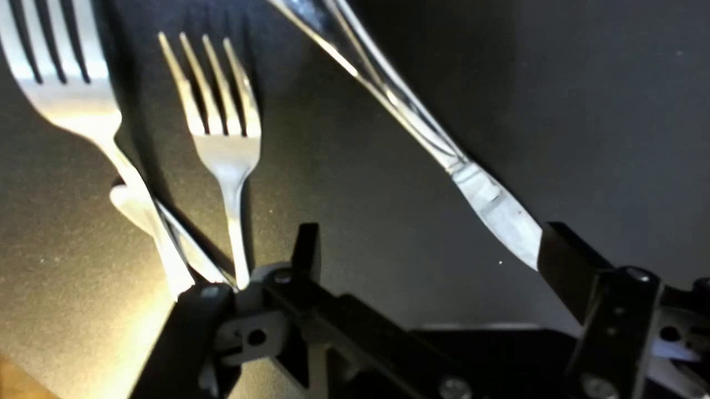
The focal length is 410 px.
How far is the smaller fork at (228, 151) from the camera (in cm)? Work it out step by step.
Actual span ≈ 2.4 cm
Opposite edges: (202, 160), (260, 142)
Span in pixels = √((260 - 202)² + (160 - 142)²) = 61 px
Depth = focal length · actual span / span in pixels = 410 · 2.4 / 61 = 16.1 cm
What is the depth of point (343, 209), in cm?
17.9
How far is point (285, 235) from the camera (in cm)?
18.7
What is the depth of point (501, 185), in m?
0.174
